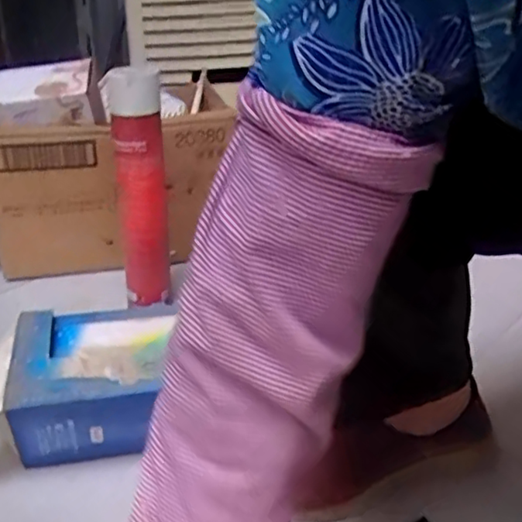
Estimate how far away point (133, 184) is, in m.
0.788
